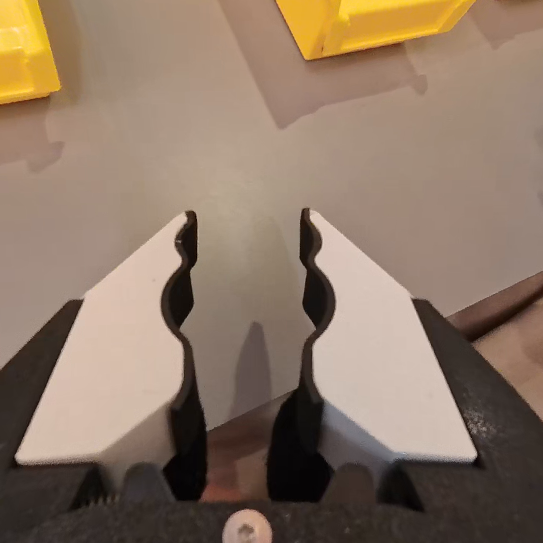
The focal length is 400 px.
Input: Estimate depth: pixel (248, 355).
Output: 19.9 centimeters
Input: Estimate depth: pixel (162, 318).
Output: 8.8 centimeters
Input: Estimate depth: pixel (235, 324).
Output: 20.2 centimeters
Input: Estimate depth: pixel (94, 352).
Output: 7.9 centimeters
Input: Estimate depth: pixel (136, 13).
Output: 23.6 centimeters
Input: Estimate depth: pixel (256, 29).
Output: 25.4 centimeters
